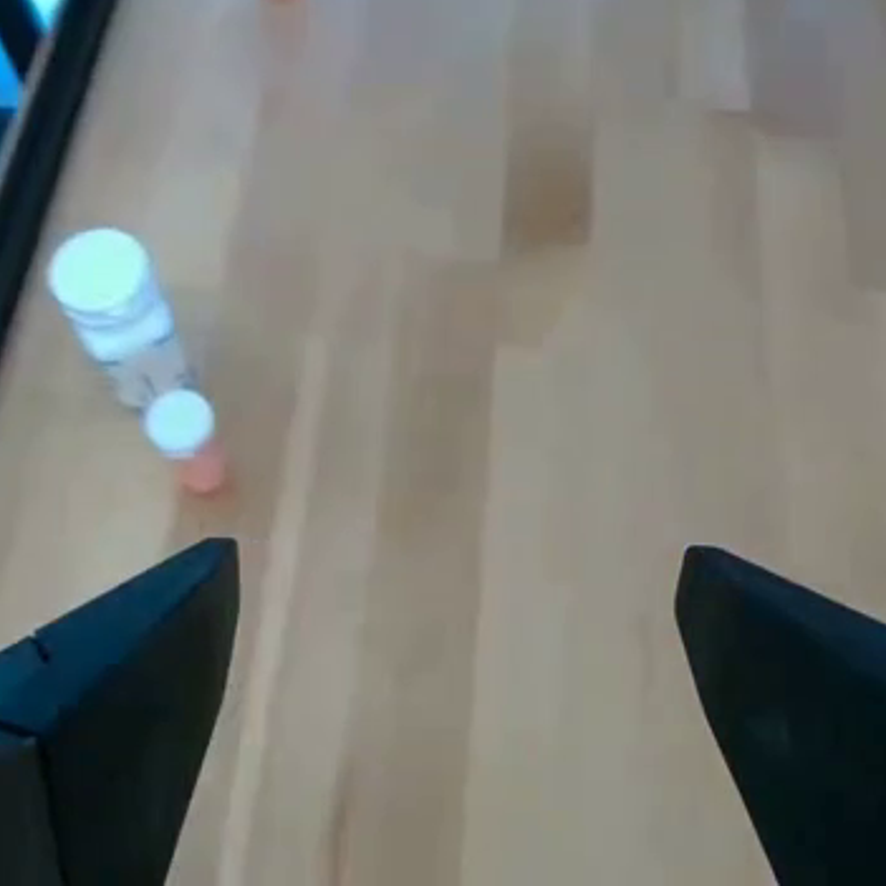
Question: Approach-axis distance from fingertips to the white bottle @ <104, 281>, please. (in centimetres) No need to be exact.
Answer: Something like 23 cm.

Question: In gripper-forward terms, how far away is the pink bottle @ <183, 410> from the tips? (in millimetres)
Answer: Roughly 213 mm.

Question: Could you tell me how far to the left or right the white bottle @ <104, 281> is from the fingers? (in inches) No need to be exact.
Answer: From here, 5 in to the left.

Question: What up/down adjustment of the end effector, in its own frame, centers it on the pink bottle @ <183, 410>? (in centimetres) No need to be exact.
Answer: The gripper should go 4 cm down.

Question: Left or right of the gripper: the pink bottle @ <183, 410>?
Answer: The answer is left.

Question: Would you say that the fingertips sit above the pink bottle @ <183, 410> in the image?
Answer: No.

